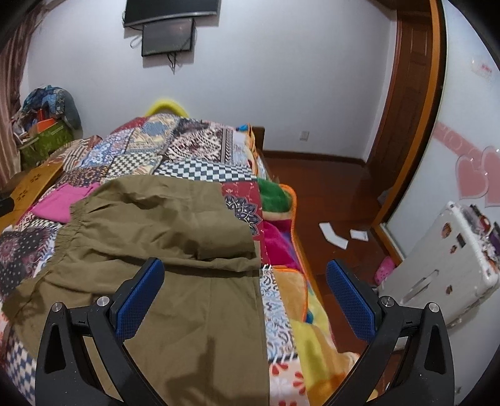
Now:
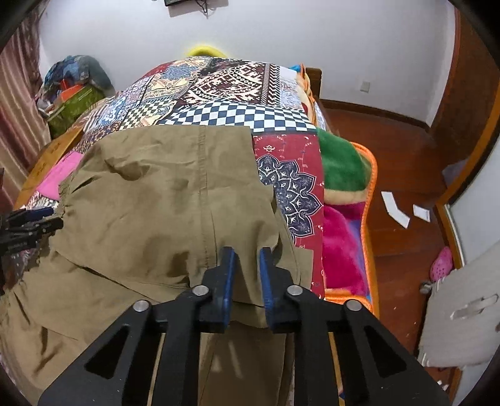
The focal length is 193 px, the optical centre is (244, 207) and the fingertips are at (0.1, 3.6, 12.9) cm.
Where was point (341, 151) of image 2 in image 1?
[272, 190]
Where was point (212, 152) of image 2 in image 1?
[199, 194]
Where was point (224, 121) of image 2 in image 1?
[199, 174]
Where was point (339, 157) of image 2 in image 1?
[270, 193]
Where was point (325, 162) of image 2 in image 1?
[262, 196]
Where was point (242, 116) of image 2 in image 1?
[211, 171]
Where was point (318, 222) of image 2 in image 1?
[260, 228]
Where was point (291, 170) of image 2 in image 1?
[242, 202]
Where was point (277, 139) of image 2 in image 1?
[234, 185]
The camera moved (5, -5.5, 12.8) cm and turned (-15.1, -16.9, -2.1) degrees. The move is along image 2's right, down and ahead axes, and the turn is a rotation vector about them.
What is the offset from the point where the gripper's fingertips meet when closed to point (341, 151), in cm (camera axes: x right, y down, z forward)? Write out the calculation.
Match in image 1: (272, 190)
Lens distortion: too large to triangulate
Depth ≈ 25.6 cm
Right of the camera ≈ 14.6 cm
Down from the camera ≈ -8.3 cm
From the fingertips = (right, down, depth) - fingertips = (14.6, -8.3, 25.6) - (0.1, 3.6, 12.9) = (14.5, -11.9, 12.7) cm
If I closed now, would that point be between the fingertips? no
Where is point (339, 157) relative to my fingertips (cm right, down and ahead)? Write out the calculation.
Match in image 1: (270, 193)
Lens distortion: too large to triangulate
Depth ≈ 25.5 cm
Right of the camera ≈ 14.1 cm
Down from the camera ≈ -7.4 cm
From the fingertips = (right, down, depth) - fingertips = (14.1, -7.4, 25.5) - (0.1, 3.6, 12.9) = (14.0, -11.0, 12.6) cm
If I closed now, would that point be between the fingertips? no
